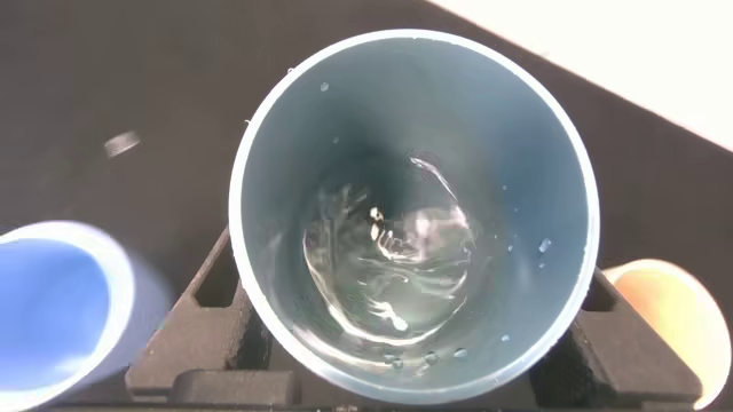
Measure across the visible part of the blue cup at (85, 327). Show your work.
Actual size ≈ 7.4 cm
Edge pixels: (85, 224), (85, 385)
Size in the image = 385 − 224 = 161 px
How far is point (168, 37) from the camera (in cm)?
34.0
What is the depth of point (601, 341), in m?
0.07
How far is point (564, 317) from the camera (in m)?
0.07
